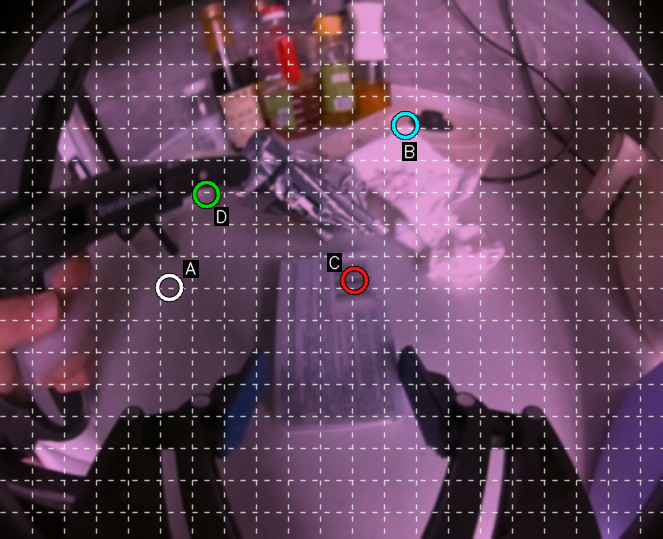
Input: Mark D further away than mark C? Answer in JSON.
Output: {"answer": true}
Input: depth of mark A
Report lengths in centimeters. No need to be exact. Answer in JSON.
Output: {"answer_cm": 20}
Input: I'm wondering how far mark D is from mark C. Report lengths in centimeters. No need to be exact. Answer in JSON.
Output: {"answer_cm": 24}
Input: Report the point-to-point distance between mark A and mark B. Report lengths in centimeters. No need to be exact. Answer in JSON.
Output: {"answer_cm": 32}
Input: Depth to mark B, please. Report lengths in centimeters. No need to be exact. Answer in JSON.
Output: {"answer_cm": 26}
